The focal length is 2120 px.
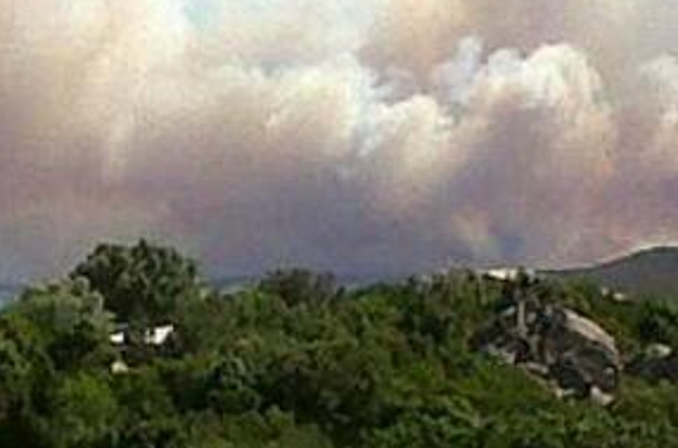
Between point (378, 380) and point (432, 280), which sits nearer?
point (378, 380)

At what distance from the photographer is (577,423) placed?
29.1 meters

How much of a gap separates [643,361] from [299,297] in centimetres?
1344

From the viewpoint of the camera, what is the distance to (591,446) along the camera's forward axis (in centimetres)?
2765

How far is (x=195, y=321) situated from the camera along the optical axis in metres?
48.3

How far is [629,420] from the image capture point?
32175 mm

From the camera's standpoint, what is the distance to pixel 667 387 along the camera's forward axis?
39.3m

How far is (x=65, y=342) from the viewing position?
44956 mm

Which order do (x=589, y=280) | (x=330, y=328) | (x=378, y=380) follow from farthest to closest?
1. (x=589, y=280)
2. (x=330, y=328)
3. (x=378, y=380)

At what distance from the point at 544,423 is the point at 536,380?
11.6 metres

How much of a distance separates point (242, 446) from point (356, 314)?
1533 centimetres

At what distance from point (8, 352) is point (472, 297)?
11.1m

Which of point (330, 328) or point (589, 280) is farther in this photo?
point (589, 280)

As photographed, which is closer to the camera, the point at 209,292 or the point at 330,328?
the point at 330,328

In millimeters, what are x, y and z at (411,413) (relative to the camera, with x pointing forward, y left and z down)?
(32505, -1103, 2898)

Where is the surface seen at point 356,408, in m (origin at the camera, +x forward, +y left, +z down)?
(36.29, -0.30, 3.16)

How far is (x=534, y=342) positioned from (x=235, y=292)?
12.3m

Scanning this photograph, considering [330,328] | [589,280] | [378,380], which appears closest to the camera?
[378,380]

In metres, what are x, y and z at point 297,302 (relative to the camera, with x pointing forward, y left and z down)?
(53.97, 1.05, 1.99)

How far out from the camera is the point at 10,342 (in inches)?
1723

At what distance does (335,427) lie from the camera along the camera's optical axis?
35.6 meters

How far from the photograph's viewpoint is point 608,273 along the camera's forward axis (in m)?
74.7

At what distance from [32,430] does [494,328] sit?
1063cm
